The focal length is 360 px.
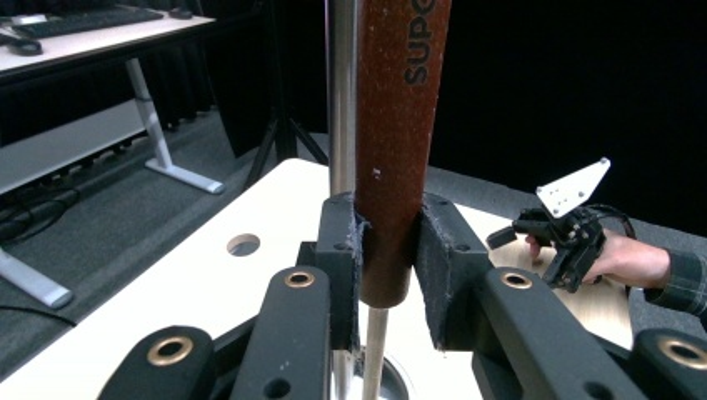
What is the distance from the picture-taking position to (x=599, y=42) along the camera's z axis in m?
0.982

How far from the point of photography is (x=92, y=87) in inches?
58.95

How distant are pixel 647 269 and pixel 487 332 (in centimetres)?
47.8

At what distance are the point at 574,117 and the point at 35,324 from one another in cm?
180.0

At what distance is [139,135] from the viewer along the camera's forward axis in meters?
2.060

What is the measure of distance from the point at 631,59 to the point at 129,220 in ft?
6.077

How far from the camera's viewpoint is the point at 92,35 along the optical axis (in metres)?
1.130

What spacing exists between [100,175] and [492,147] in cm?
182.4

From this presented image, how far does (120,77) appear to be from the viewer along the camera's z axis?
1582mm

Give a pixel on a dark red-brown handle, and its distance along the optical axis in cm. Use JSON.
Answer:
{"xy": [397, 125], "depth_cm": 8.0}

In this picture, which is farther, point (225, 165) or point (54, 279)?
point (225, 165)

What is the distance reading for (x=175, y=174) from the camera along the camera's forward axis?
175.3 cm

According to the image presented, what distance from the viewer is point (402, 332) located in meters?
0.435

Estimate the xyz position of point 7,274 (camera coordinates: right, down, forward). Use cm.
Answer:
(-118.7, 25.3, 123.3)

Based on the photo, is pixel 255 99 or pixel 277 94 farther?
pixel 255 99

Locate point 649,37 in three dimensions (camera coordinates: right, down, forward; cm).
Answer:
(76.3, -42.0, 92.7)

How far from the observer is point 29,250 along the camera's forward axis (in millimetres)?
1383

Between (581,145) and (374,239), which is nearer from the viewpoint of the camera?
(374,239)
